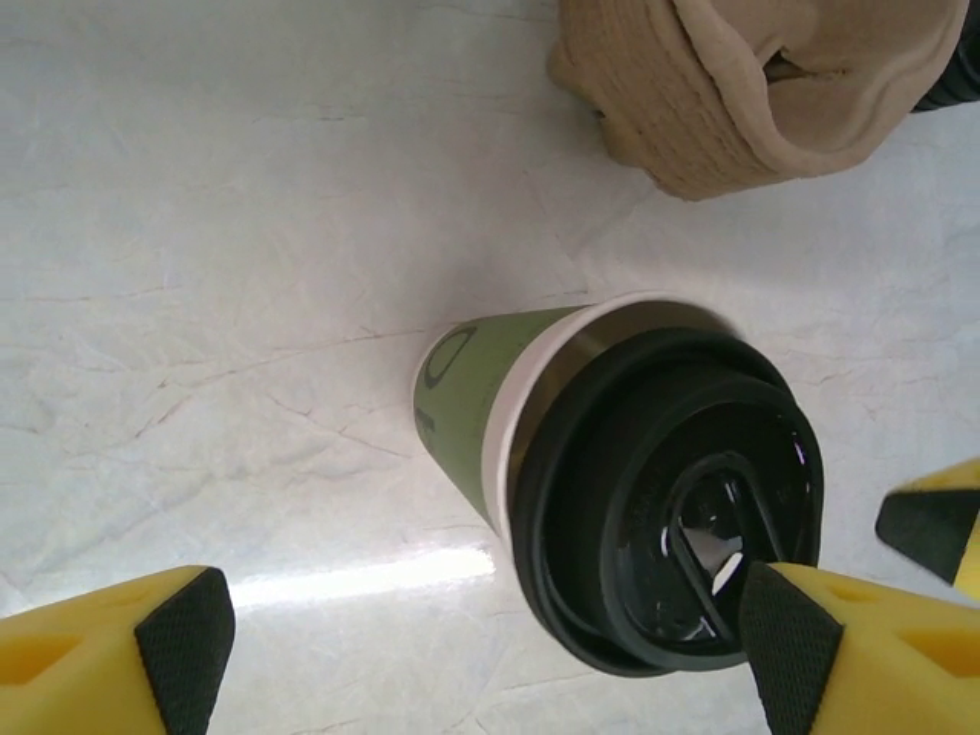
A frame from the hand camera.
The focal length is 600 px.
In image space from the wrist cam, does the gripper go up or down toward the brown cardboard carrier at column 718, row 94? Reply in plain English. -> In the picture, up.
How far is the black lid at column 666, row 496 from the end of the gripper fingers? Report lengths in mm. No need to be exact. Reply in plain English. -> Approximately 56 mm.
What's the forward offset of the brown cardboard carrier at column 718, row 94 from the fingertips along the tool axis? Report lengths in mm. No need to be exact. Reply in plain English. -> Around 123 mm to go.
